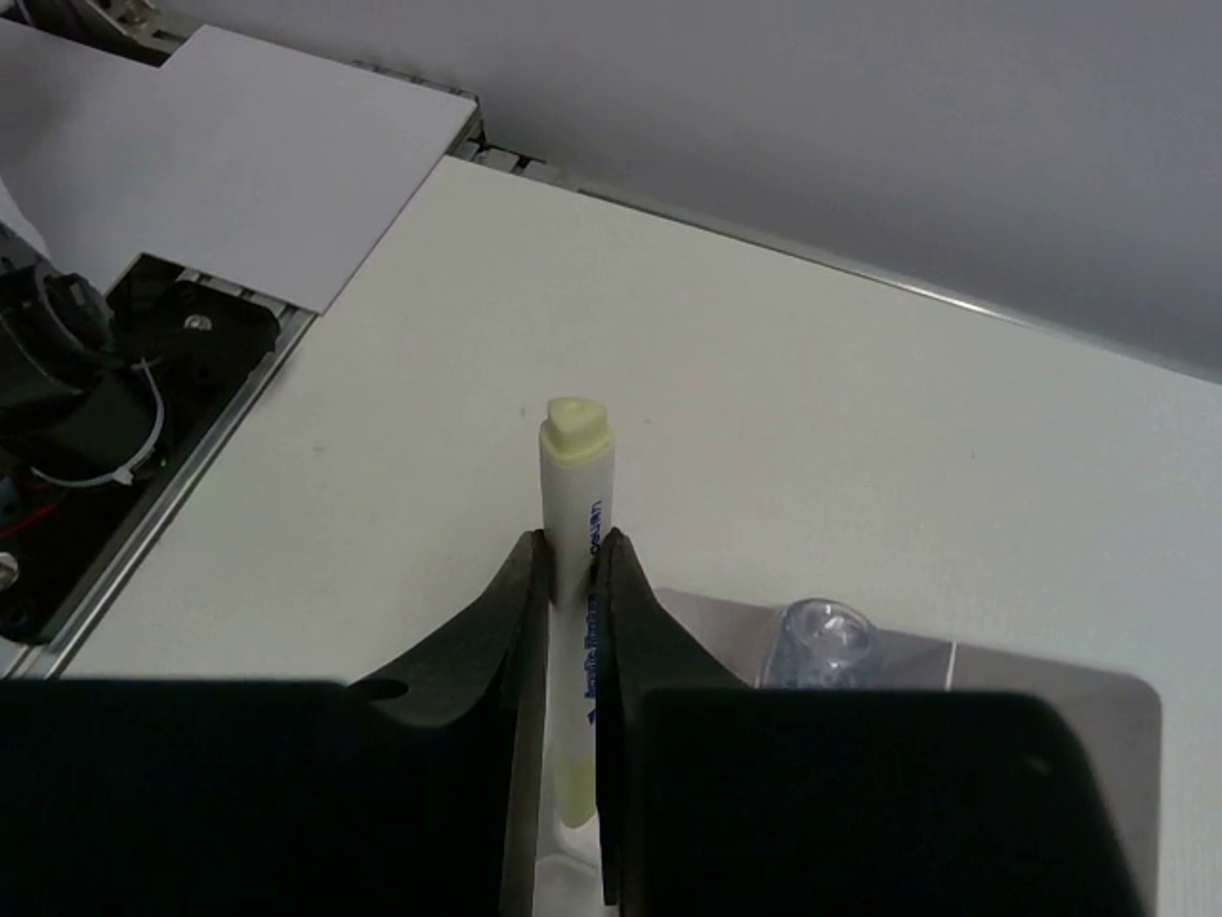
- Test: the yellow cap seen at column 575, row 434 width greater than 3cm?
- No
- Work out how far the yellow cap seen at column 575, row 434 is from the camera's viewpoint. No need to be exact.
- Depth: 12cm.
